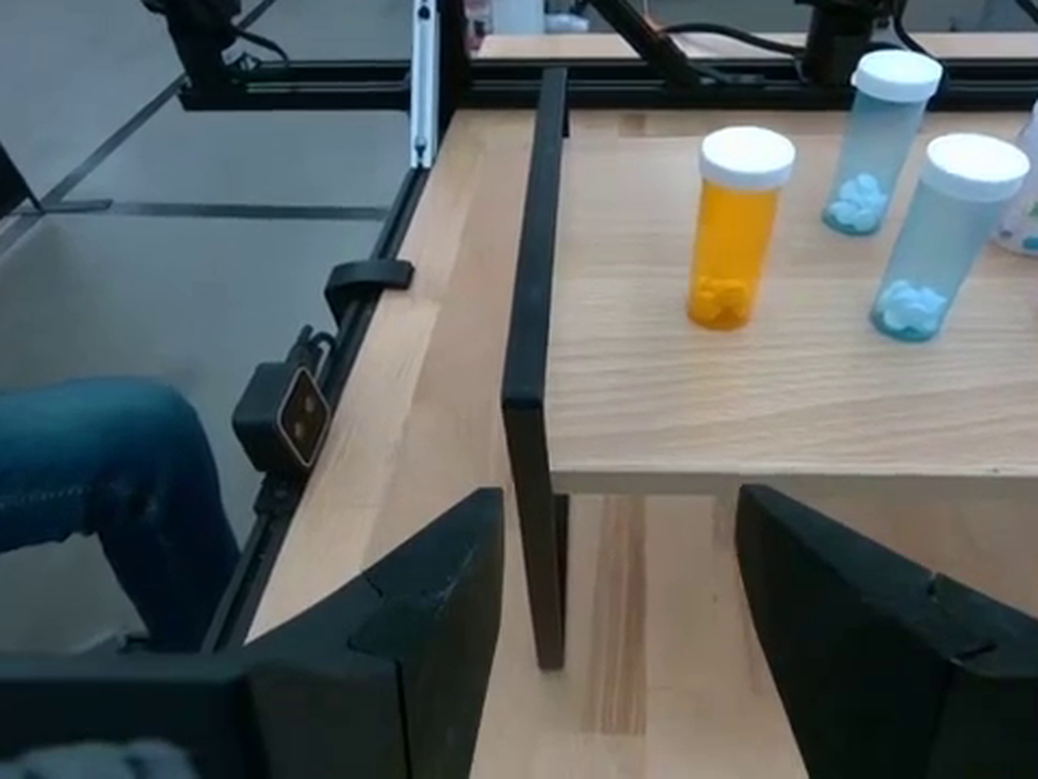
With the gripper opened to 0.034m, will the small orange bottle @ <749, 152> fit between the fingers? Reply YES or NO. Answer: YES
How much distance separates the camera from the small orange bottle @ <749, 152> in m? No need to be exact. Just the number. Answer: 0.20
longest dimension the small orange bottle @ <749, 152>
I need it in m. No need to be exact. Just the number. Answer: 0.06
